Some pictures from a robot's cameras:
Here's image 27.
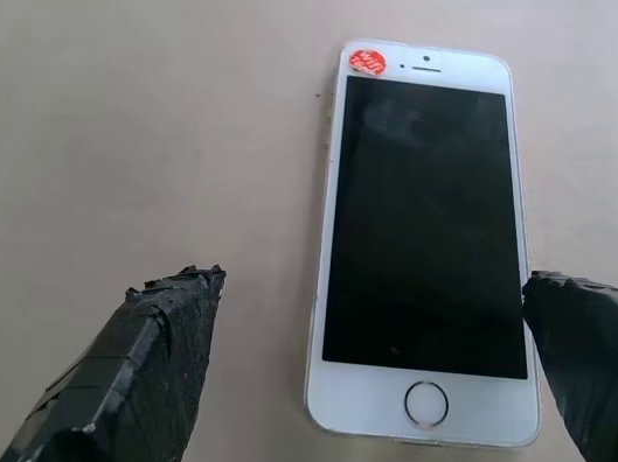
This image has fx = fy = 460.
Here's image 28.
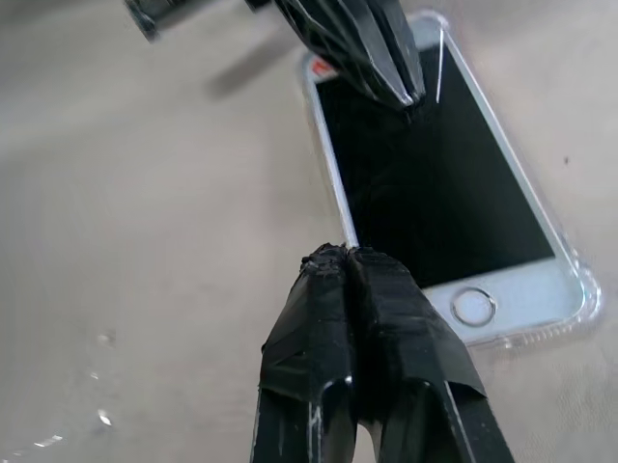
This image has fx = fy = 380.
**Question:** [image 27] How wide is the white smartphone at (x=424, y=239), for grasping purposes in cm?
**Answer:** 5.4

